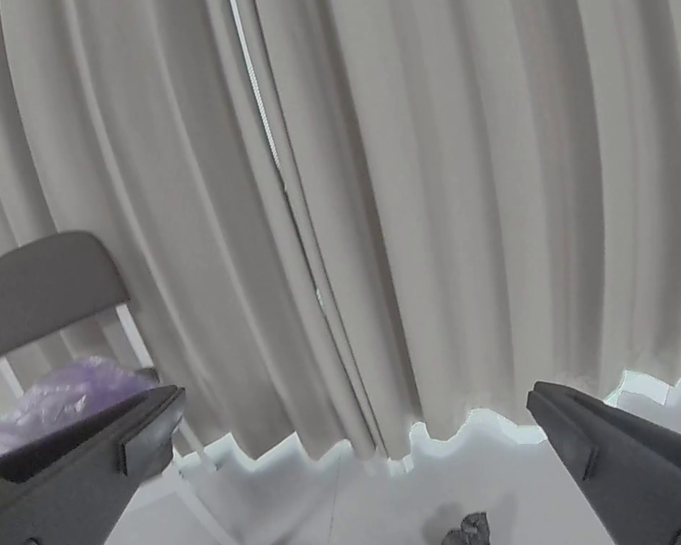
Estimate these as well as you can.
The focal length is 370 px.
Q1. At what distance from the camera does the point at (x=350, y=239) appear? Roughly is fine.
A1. The point at (x=350, y=239) appears at a camera distance of 0.72 m.

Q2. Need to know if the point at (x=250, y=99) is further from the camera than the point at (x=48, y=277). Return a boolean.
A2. False

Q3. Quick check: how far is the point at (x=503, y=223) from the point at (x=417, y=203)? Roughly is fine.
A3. The Euclidean distance from the point at (x=503, y=223) to the point at (x=417, y=203) measures 0.17 m.

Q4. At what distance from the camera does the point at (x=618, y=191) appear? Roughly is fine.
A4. From the viewpoint of this photo, the point at (x=618, y=191) is 0.61 m away.

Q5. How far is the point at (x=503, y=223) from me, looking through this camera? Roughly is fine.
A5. The distance from the camera to the point at (x=503, y=223) is 0.68 m.

